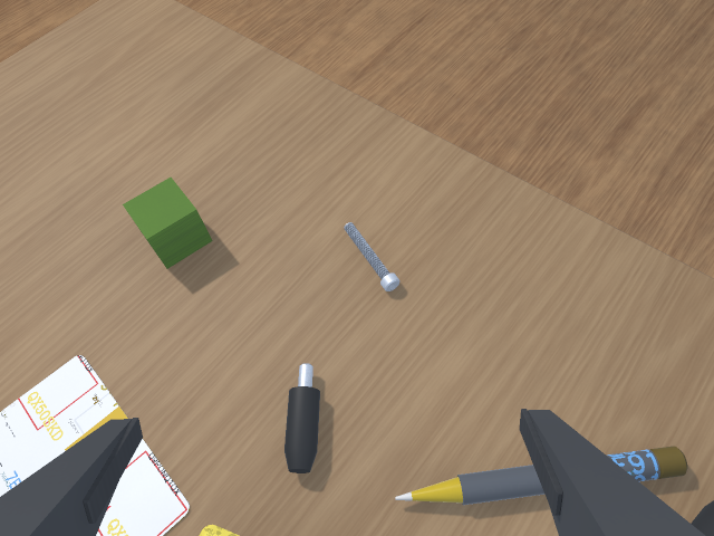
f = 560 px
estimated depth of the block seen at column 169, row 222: 24.3 centimetres
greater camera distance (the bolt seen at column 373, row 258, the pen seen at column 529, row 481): the bolt
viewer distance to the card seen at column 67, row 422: 22.4 centimetres
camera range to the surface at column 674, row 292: 23.7 centimetres
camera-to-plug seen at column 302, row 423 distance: 20.6 centimetres
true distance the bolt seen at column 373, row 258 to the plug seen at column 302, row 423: 8.0 centimetres
